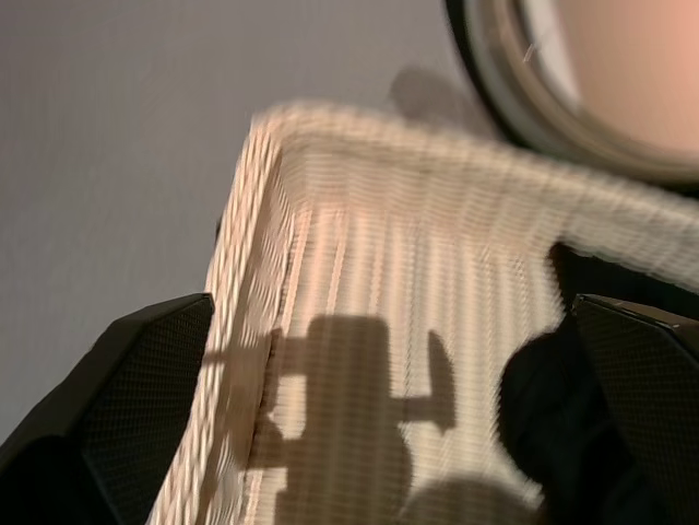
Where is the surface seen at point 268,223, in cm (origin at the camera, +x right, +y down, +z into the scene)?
(-3.8, -2.1, 21.3)

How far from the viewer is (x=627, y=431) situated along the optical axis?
8.4 cm

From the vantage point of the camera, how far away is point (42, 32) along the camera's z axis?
2.373ft

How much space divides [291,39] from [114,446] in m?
0.786

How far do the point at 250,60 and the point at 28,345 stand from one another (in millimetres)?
540

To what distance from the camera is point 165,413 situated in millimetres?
85

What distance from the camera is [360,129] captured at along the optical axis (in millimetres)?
219

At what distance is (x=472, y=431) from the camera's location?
0.244 meters

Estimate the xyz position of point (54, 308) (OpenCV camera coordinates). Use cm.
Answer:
(-39.2, 5.7, 57.2)

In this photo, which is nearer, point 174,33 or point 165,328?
point 165,328

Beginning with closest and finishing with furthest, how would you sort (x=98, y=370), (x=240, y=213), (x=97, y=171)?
(x=98, y=370) < (x=240, y=213) < (x=97, y=171)

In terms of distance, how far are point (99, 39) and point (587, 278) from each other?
82.8 cm

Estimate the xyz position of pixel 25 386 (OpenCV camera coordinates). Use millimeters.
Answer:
(-405, 152, 537)

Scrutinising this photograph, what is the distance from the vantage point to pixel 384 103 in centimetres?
69.7

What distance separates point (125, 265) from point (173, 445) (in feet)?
1.895

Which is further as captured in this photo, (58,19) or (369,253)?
(58,19)

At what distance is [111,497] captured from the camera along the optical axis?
0.221 feet

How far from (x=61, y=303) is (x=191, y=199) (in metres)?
0.223

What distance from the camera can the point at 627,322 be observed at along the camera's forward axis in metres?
0.084

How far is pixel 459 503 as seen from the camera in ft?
0.755

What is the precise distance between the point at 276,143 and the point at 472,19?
0.670 ft

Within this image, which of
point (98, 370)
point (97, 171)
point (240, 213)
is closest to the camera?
point (98, 370)

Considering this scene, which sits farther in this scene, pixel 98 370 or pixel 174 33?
pixel 174 33
